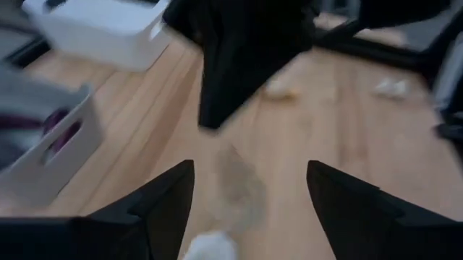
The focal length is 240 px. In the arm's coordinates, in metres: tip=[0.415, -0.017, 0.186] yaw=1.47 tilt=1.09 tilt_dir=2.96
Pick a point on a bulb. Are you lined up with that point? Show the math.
Bulb: at (210, 248)
Going straight down, the gripper lands: below the picture
Error right in the picture ≈ -0.010 m
Error up in the picture ≈ 0.008 m
Picture right, in the arm's axes = (cos(yaw), sin(yaw)) = (cos(1.47), sin(1.47)) = (0.101, 0.995)
Picture up, in the arm's axes = (-sin(yaw), cos(yaw)) = (-0.995, 0.101)
Move = error right · picture right + error up · picture up = -0.010 · (0.101, 0.995) + 0.008 · (-0.995, 0.101) = (-0.009, -0.009) m
Target = tip + move = (0.415, -0.017) + (-0.009, -0.009) = (0.406, -0.026) m
Distance to move = √((-0.009)² + (-0.009)²) = 0.013 m
Lined up (within 0.02 m)? 0.013 < 0.02, so yes
